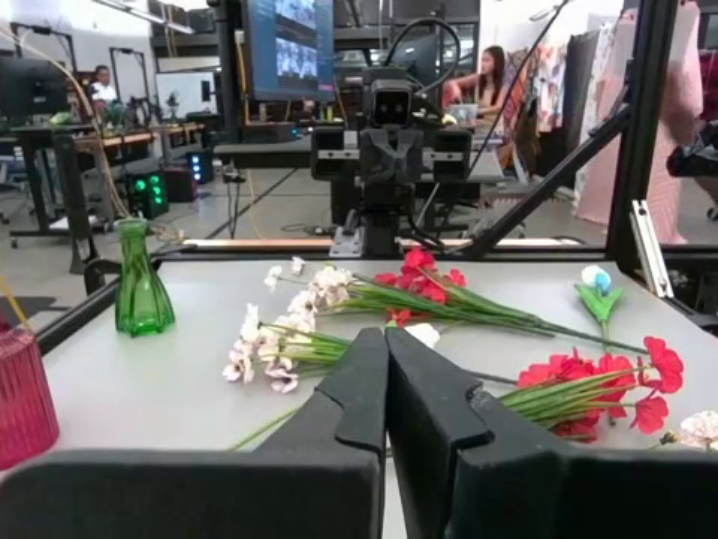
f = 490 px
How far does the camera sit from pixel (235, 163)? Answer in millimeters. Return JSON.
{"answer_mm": 1361}
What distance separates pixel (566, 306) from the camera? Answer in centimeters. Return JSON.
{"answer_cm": 60.2}
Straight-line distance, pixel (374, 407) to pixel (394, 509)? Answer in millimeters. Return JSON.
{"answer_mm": 272}
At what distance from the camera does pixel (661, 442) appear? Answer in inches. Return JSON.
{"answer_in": 14.3}
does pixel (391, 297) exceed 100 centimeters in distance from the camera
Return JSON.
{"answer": false}
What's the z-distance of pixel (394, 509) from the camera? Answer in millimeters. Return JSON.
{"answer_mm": 306}
